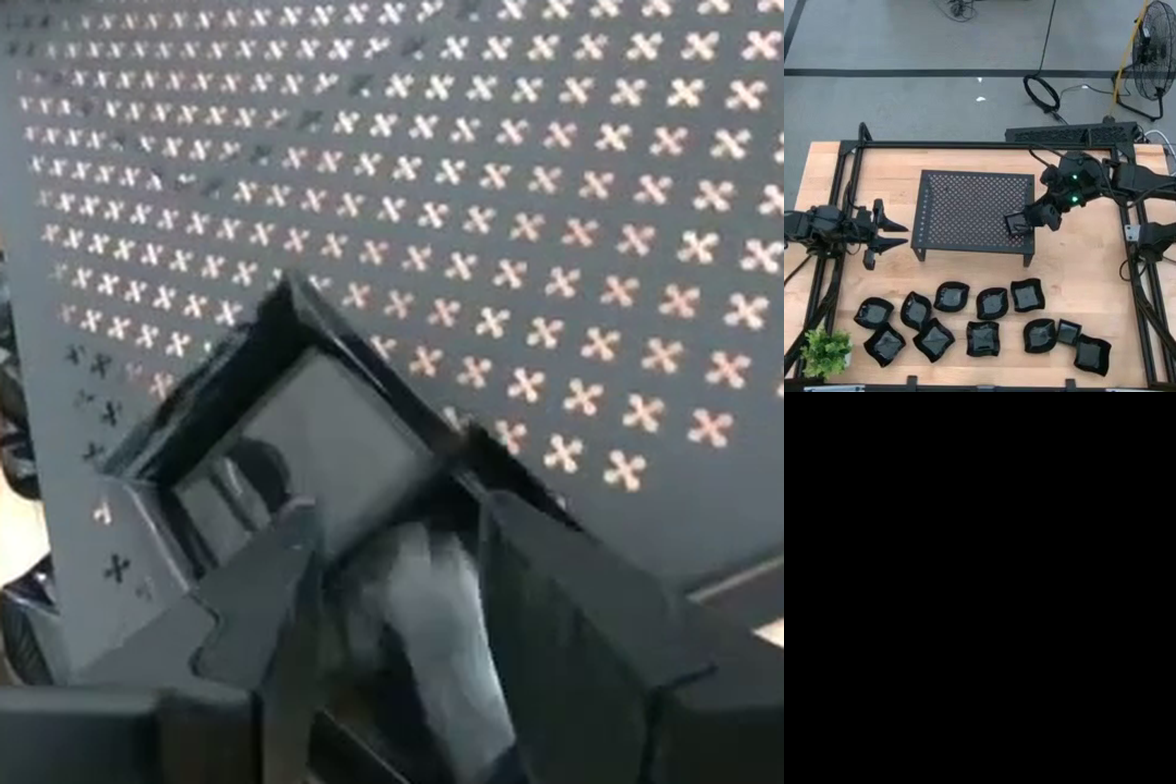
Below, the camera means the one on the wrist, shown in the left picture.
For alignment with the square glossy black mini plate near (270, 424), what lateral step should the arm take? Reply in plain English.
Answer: To line the gripper up with the square glossy black mini plate near (270, 424), it needs to move 0.021 m left.
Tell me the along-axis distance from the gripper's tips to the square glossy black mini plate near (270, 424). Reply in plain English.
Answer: Moving straight along its axis, the tool tip reaches the level of the square glossy black mini plate near (270, 424) after 0.062 m.
